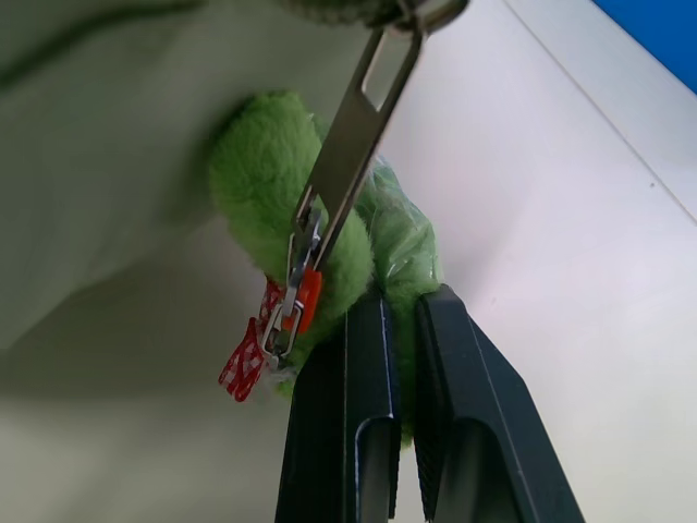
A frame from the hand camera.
The green plush keychain seen at x=272, y=184 lies at a distance from the spot at x=390, y=472 of about 4.8 cm.
Along the camera's viewing axis, the spot at x=525, y=217 is 16.6 cm out.
The distance from the camera to the green plush keychain seen at x=272, y=184 comes out to 7.0 cm.
In camera coordinates, the spot at x=414, y=298 has a depth of 7.6 cm.
Depth comparison of the spot at x=390, y=472 and the spot at x=106, y=459: the farther is the spot at x=106, y=459.
The photo places the spot at x=410, y=264 at a depth of 7.9 cm.
